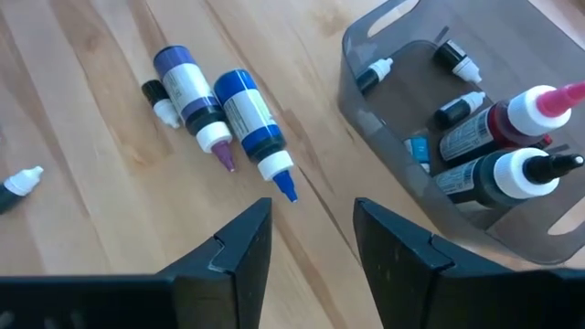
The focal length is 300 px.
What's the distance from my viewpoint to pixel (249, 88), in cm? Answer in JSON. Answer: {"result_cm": 25.0}
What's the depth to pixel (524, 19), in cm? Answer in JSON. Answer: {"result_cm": 30.3}
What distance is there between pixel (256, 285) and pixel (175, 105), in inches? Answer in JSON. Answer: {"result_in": 8.3}
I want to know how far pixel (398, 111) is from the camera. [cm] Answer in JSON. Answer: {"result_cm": 27.7}
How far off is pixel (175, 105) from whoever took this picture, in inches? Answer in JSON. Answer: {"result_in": 9.9}
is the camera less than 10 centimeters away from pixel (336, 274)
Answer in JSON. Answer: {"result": false}
